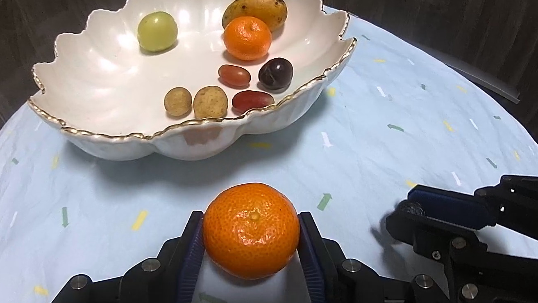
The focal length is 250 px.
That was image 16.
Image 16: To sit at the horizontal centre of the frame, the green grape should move right.
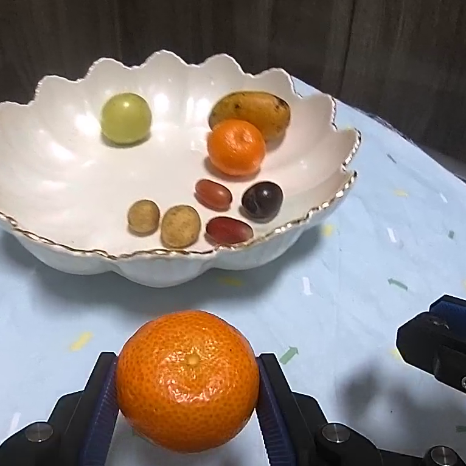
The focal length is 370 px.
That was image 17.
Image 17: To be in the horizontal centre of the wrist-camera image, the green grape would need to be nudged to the right.
